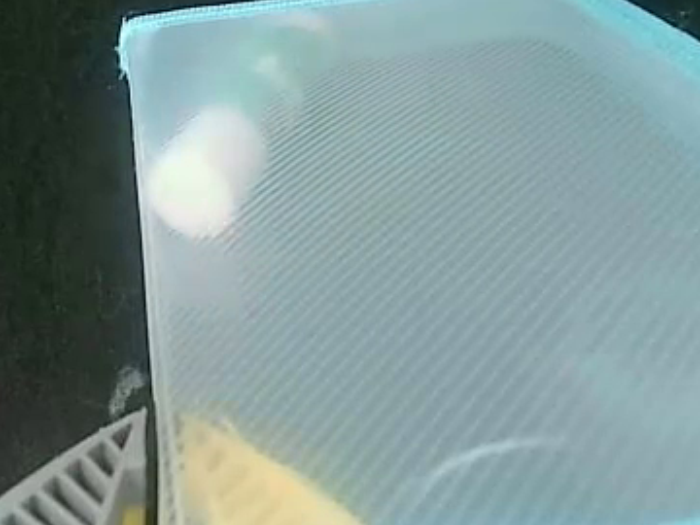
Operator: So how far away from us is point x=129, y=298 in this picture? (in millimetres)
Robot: 252 millimetres.
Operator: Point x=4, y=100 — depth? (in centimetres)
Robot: 24.4 centimetres.
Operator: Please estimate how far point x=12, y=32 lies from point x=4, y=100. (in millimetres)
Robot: 19 millimetres.
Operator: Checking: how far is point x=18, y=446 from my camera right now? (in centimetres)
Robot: 25.1 centimetres.
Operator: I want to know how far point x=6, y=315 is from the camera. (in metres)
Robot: 0.248 metres.
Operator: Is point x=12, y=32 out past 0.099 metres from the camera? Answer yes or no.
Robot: Yes.
